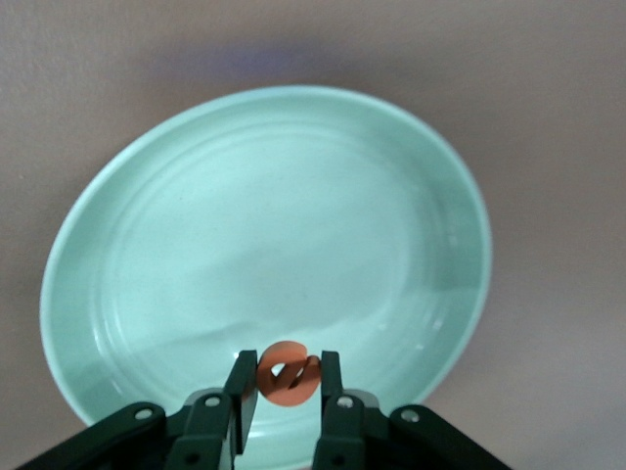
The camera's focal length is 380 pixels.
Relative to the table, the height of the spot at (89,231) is 0.02 meters.
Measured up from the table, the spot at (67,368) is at 0.03 meters.
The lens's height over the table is 0.16 meters.
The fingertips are 0.04 meters off the table.
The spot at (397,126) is 0.02 meters above the table.
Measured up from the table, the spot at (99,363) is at 0.02 meters.
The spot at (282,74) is 0.00 meters above the table.
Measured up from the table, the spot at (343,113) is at 0.02 meters.
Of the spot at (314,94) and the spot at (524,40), the spot at (524,40) is lower.
